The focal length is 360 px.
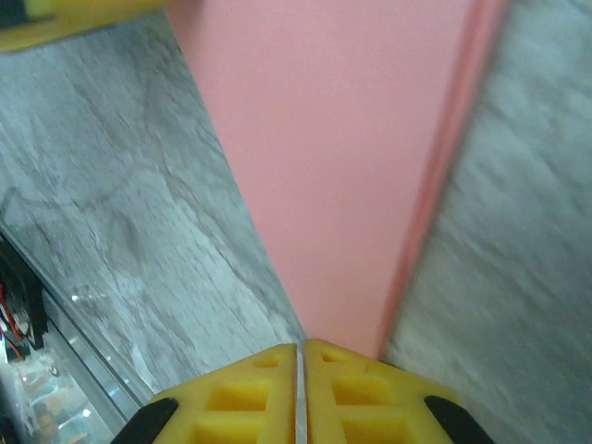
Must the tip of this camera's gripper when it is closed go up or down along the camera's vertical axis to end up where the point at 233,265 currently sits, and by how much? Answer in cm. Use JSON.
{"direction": "up", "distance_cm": 2.3}

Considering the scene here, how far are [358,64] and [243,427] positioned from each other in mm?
66

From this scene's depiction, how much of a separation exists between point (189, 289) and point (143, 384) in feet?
0.28

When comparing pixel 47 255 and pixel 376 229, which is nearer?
pixel 376 229

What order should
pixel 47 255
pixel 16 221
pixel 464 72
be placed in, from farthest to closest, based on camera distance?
pixel 16 221, pixel 47 255, pixel 464 72

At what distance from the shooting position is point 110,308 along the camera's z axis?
0.18 meters

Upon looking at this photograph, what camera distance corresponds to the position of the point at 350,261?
0.254 ft

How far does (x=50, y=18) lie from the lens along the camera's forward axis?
0.228 feet

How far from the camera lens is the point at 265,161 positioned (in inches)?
3.46

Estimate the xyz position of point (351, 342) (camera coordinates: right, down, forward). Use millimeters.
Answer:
(12, 28, 83)

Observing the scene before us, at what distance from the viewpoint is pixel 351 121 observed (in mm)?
69

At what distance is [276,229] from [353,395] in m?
0.04

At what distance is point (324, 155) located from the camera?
0.248 feet

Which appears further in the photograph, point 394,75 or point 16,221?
point 16,221

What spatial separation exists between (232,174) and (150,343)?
104 mm

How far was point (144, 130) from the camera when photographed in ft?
0.40

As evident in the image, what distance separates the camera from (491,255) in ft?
0.20

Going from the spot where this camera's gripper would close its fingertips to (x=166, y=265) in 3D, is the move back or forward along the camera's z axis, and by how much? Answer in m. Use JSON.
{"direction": "forward", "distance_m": 0.041}

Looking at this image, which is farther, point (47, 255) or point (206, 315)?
point (47, 255)

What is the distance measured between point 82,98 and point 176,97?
0.07 metres

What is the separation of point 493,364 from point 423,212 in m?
0.03

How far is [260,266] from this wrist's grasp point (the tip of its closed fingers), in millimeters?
27

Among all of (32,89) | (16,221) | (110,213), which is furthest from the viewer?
(16,221)

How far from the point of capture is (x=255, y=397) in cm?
7.2

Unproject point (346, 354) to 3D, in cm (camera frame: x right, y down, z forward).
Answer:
(1.1, 3.0, 8.1)

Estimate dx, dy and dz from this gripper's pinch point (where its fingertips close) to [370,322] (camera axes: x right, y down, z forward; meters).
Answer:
(0.015, -0.014, -0.015)

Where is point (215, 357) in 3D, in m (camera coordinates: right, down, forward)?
(-0.029, 0.048, 0.127)
